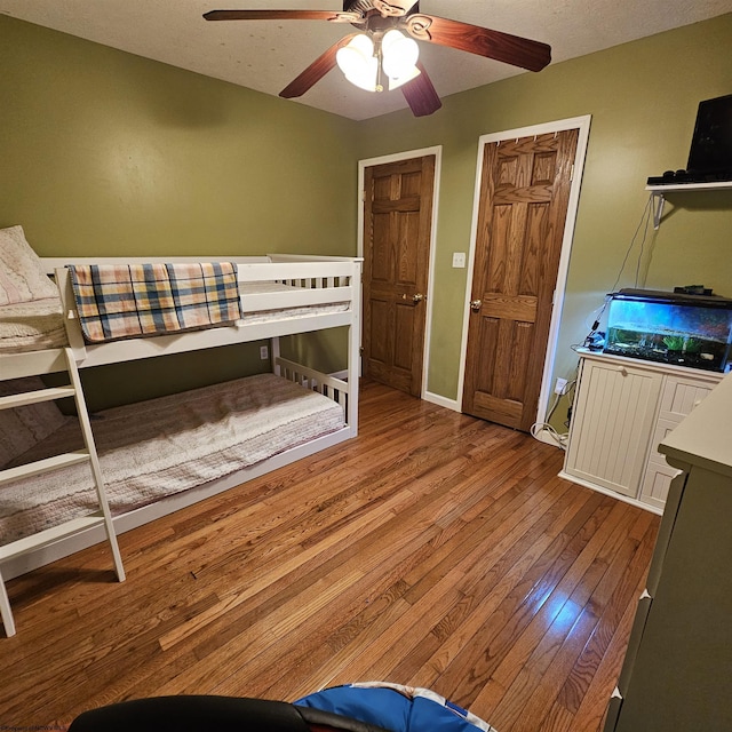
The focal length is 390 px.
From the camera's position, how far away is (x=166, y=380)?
2861 millimetres

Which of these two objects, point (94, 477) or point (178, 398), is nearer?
point (94, 477)

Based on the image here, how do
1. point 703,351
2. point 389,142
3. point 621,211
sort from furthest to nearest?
point 389,142
point 621,211
point 703,351

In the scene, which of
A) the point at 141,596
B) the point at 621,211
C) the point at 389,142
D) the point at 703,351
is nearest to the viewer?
the point at 141,596

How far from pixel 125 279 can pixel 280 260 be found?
62.0 inches

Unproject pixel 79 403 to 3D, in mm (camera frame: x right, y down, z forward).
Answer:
(-1131, 147, 1550)

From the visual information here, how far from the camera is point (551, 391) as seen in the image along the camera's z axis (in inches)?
108

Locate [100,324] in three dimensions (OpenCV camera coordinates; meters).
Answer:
(-1.12, -0.18, 1.65)

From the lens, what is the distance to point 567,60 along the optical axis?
7.65 ft

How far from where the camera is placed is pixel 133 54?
2.35 m

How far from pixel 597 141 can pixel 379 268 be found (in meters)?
1.91

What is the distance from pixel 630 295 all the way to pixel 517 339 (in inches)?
34.3

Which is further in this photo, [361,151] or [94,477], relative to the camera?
[361,151]

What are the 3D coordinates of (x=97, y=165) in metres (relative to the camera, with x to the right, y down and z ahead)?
(-1.62, -1.21, 2.36)

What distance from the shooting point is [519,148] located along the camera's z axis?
8.58 ft

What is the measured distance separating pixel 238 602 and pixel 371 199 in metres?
3.28

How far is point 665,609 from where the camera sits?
0.82 m

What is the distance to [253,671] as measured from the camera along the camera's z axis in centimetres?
128

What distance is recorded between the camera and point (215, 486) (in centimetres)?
217

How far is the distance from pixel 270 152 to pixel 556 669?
3492 mm

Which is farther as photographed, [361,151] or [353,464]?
[361,151]

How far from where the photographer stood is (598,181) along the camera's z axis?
234 cm

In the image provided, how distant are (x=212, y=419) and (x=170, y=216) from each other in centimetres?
142
